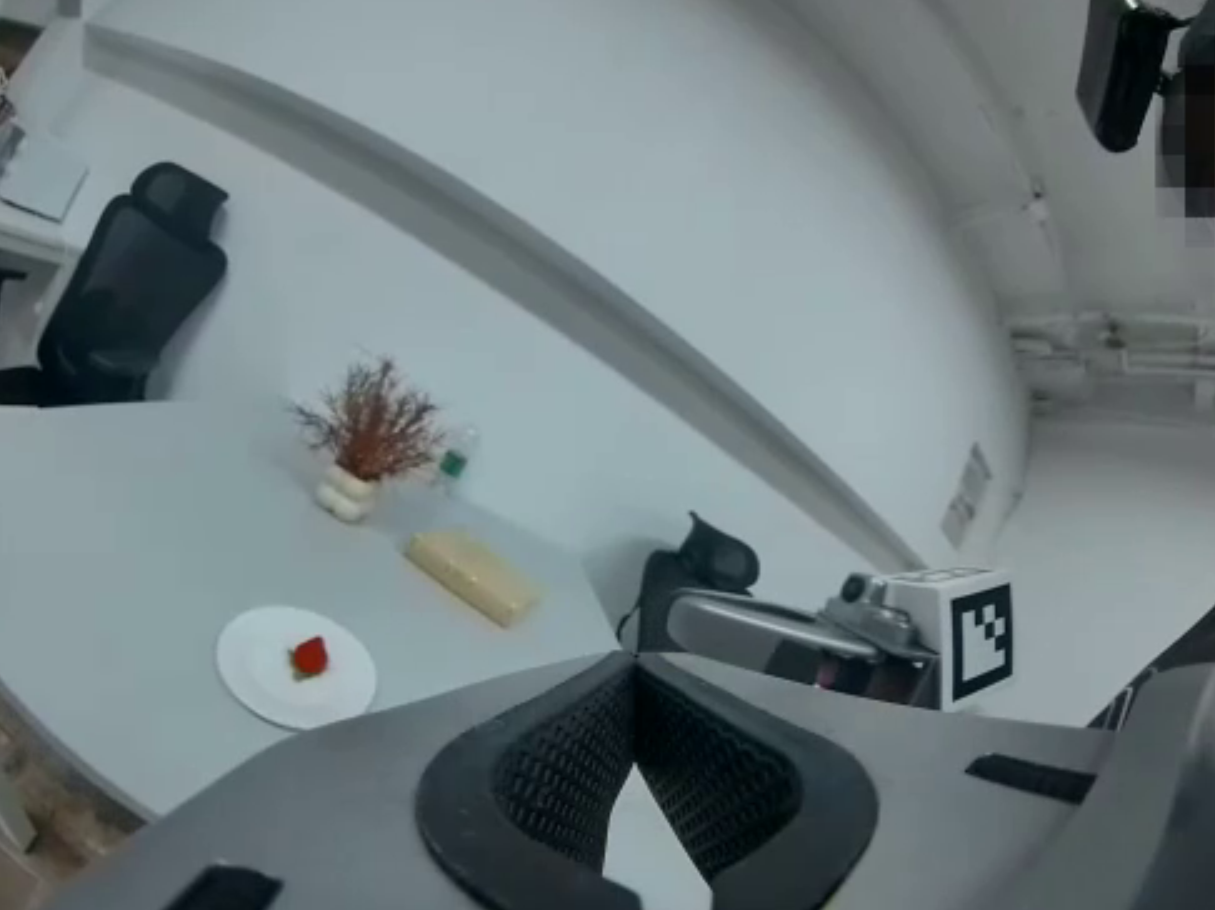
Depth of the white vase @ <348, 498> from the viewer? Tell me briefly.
I'd estimate 54.6 centimeters.
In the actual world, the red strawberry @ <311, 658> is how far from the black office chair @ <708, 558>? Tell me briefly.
About 100.9 centimeters apart.
